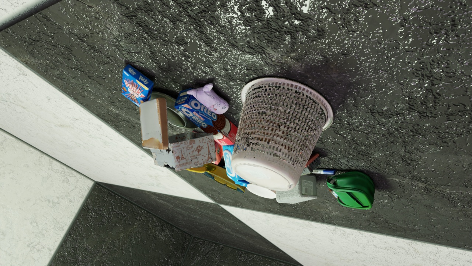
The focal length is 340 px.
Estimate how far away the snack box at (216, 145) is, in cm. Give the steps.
Edge pixels: (195, 129), (218, 164)
True size ≈ 14.4 cm
Size in the image = √((218 − 195)² + (164 − 129)²) = 42 px
Depth = focal length × true size ÷ size in the image = 340 × 14.4 ÷ 42 = 116.6 cm
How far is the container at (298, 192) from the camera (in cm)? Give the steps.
Edge pixels: (276, 195), (316, 185)
True size ≈ 13.6 cm
Size in the image = √((316 − 276)² + (195 − 185)²) = 41 px
Depth = focal length × true size ÷ size in the image = 340 × 13.6 ÷ 41 = 112.8 cm
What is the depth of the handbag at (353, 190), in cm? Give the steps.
Edge pixels: (327, 185), (374, 185)
True size ≈ 14.1 cm
Size in the image = 374 − 327 = 47 px
Depth = focal length × true size ÷ size in the image = 340 × 14.1 ÷ 47 = 102.0 cm
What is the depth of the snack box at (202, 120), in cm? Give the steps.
Edge pixels: (178, 94), (235, 140)
True size ≈ 20.6 cm
Size in the image = √((235 − 178)² + (140 − 94)²) = 73 px
Depth = focal length × true size ÷ size in the image = 340 × 20.6 ÷ 73 = 95.9 cm
